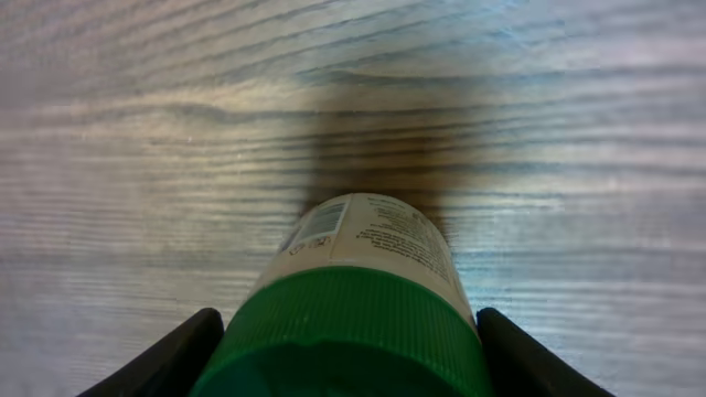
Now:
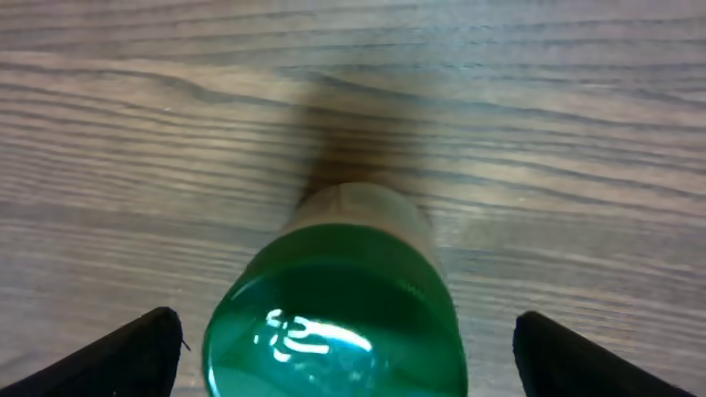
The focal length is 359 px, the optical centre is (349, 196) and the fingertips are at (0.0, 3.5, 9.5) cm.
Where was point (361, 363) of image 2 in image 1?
out of view
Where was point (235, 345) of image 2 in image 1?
out of view
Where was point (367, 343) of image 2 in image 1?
out of view
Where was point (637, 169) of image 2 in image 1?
out of view
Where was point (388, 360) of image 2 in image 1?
out of view
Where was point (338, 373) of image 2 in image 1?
out of view
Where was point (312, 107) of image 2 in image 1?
[340, 111]
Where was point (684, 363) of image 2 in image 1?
out of view
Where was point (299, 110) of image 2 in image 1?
[326, 117]
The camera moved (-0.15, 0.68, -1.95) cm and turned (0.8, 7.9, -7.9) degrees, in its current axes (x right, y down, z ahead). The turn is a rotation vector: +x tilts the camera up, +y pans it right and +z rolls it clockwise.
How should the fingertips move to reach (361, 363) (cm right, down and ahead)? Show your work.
Same point in image 1: out of view, so can't triangulate
Depth ≈ 7.7 cm
Right of the camera = (x − centre x) × depth / focal length = (361 − 349) × 7.7 / 359 = 0.3 cm
Down from the camera = (y − centre y) × depth / focal length = (363 − 196) × 7.7 / 359 = 3.6 cm
From the fingertips = (right, down, depth) − fingertips = (0.3, 3.6, 7.7) − (0.0, 3.5, 9.5) = (0.3, 0.1, -1.8) cm
Between the fingers? yes
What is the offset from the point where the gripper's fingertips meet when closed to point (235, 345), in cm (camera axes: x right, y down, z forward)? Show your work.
Same point in image 1: out of view, so can't triangulate
Depth ≈ 8.0 cm
Right of the camera = (x − centre x) × depth / focal length = (235 − 349) × 8.0 / 359 = -2.5 cm
Down from the camera = (y − centre y) × depth / focal length = (345 − 196) × 8.0 / 359 = 3.3 cm
From the fingertips = (right, down, depth) − fingertips = (-2.5, 3.3, 8.0) − (0.0, 3.5, 9.5) = (-2.5, -0.2, -1.5) cm
Between the fingers? maybe
